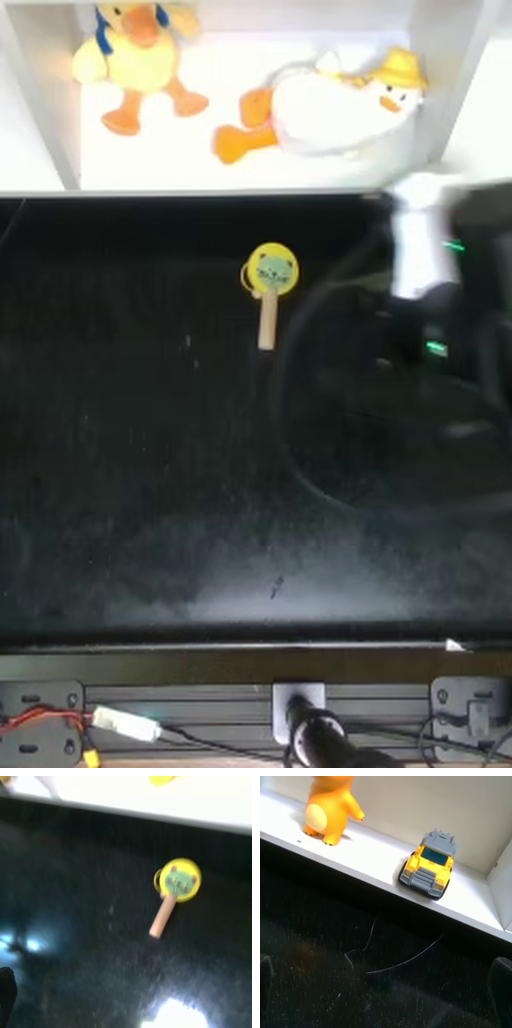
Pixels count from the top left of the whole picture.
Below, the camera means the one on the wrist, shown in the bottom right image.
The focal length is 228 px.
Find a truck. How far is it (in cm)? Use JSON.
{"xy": [429, 865], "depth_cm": 27.9}
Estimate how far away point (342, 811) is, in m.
0.327
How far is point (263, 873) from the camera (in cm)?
41.2
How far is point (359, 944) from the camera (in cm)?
33.3
